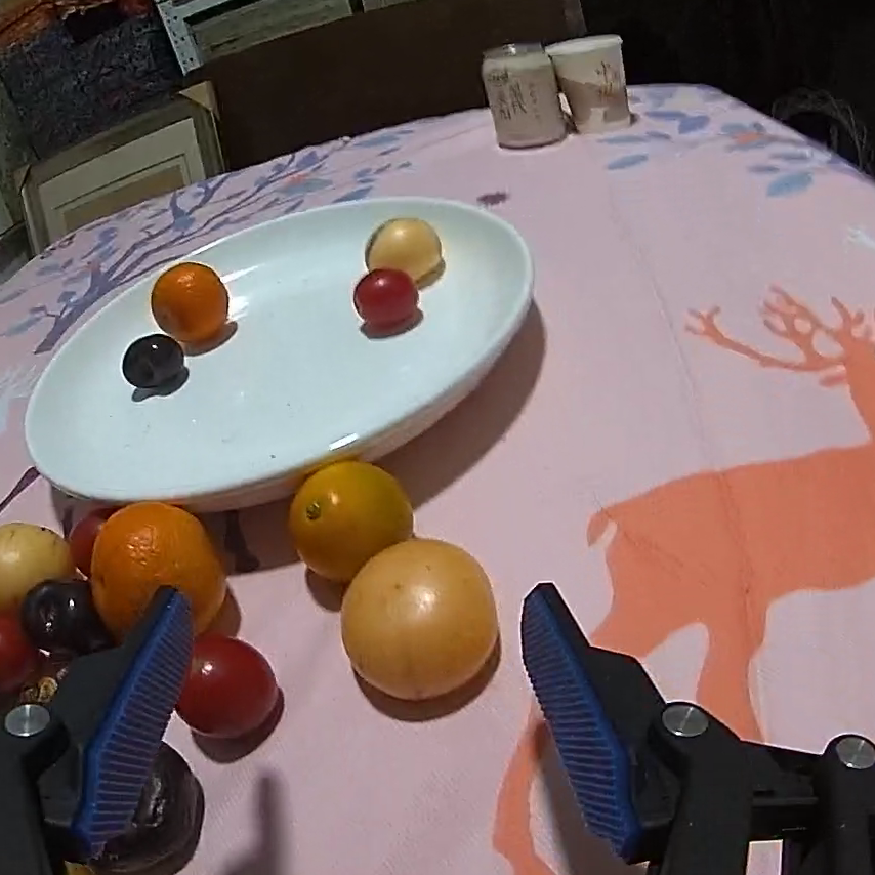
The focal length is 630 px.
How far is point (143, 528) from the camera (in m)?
0.180
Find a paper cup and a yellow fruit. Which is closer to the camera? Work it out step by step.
Paper cup: at (586, 63), depth ≈ 45.1 cm
Yellow fruit: at (346, 511), depth ≈ 17.9 cm
Comparison: 17.9 < 45.1
Closer to the camera: yellow fruit
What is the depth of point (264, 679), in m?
0.159
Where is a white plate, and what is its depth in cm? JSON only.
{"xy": [295, 390], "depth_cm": 28.4}
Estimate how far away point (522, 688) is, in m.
0.152
